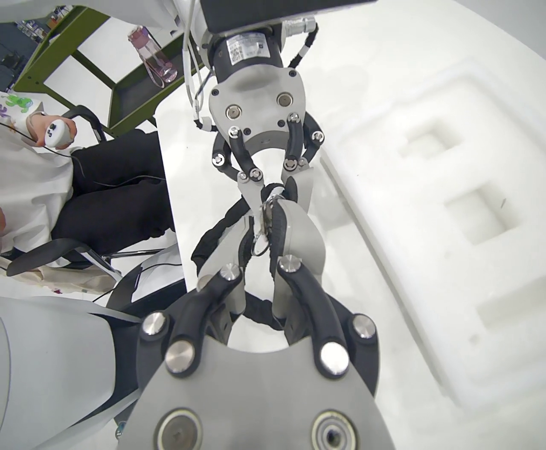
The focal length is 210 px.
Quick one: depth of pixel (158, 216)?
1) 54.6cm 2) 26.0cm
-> 1
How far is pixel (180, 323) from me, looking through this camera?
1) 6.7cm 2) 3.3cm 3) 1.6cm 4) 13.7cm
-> 1
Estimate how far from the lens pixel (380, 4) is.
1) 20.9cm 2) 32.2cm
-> 2
